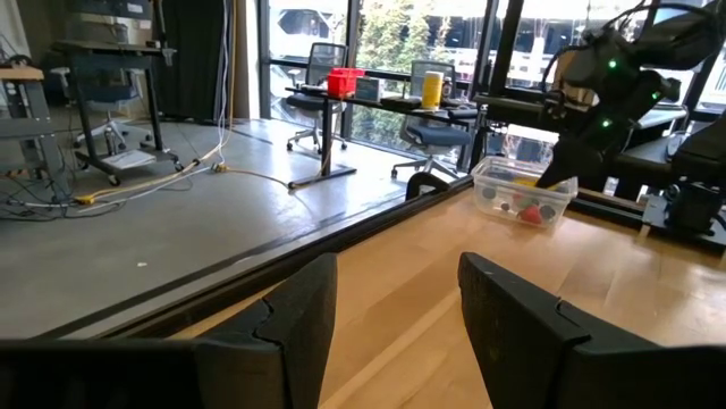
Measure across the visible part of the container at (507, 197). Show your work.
Real size: about 14.6 cm
Opposite edges: (475, 179), (568, 202)
Size in pixels = sqrt((568 - 475)^2 + (202 - 179)^2) = 96 px
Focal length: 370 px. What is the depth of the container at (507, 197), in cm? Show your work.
Distance = focal length * real size / size in pixels = 370 * 14.6 / 96 = 56.3 cm
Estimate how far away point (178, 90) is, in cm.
453.5
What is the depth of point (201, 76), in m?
4.428
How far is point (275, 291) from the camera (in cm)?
8.0
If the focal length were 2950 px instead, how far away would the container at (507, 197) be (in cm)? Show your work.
Distance = focal length * real size / size in pixels = 2950 * 14.6 / 96 = 448.6 cm
